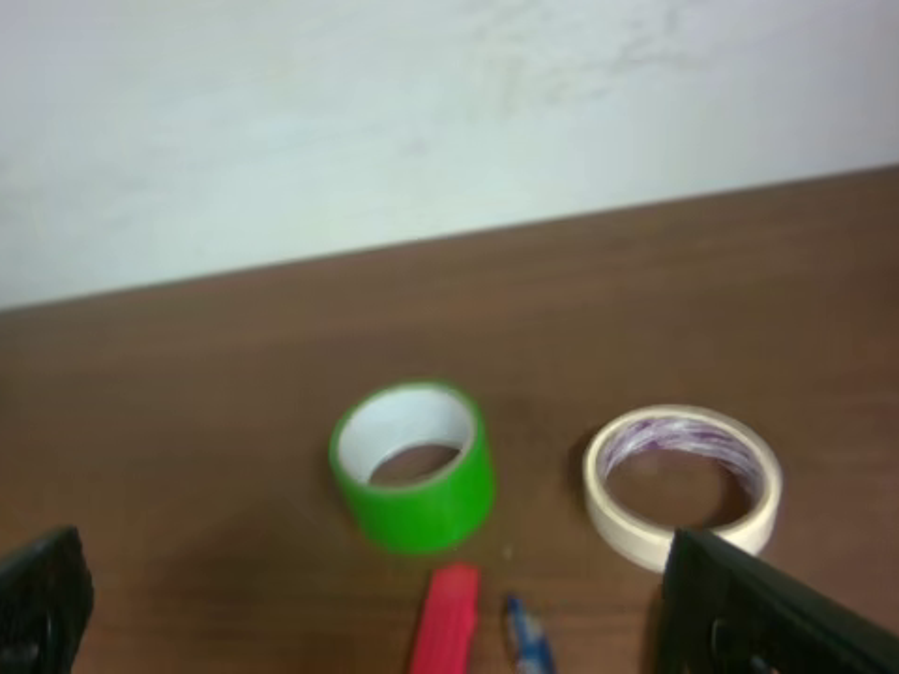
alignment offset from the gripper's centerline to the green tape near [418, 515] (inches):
0.7 to the right, 5.9 down
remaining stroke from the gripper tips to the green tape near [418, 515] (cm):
18.1
